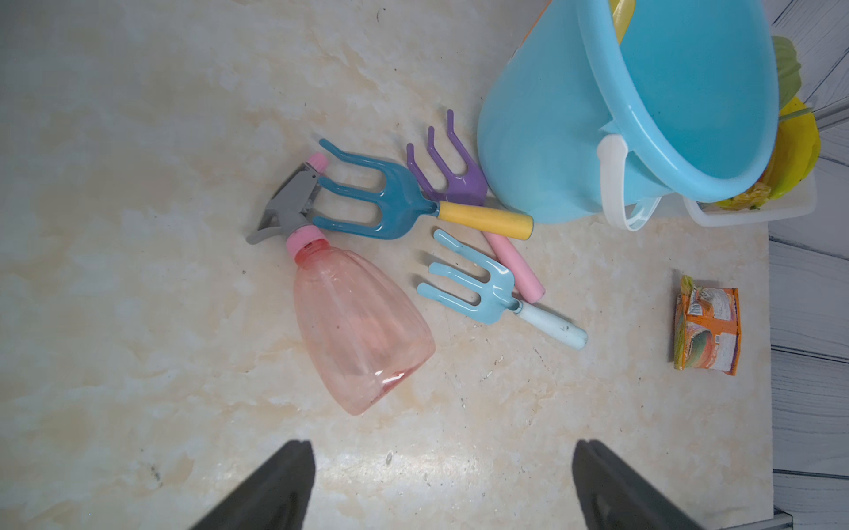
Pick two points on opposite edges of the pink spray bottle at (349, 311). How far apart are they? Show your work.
Actual span: about 17.3 cm
Edge pixels: (277, 191), (394, 385)
Apparent span = sqrt((394 - 277)^2 + (385 - 191)^2) = 227 px
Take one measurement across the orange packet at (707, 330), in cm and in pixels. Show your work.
Actual span: about 11.5 cm
Edge pixels: (703, 368), (712, 288)
Apparent span = sqrt((712 - 703)^2 + (368 - 288)^2) = 81 px
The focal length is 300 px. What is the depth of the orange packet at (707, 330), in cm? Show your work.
Distance from the camera = focal length * actual span / apparent span = 300 * 11.5 / 81 = 42.6 cm
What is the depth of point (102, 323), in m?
0.205
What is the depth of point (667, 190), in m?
0.225
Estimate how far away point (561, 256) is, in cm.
37.7
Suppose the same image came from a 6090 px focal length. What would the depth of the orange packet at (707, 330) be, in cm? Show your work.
Distance from the camera = focal length * actual span / apparent span = 6090 * 11.5 / 81 = 864.6 cm
